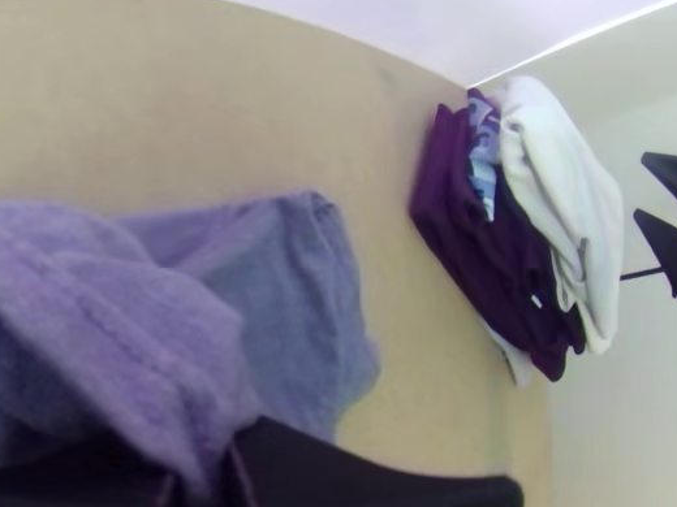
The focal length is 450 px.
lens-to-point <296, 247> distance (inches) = 10
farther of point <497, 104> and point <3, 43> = point <497, 104>
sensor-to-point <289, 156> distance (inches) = 13
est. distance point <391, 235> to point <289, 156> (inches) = 5
